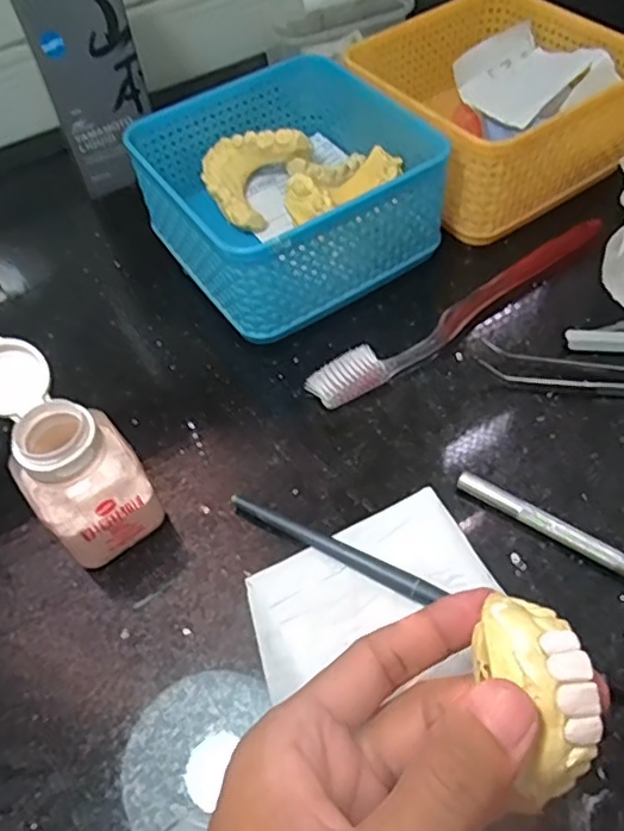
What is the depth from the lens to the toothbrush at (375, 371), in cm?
33.8
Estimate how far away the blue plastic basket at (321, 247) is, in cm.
36.1
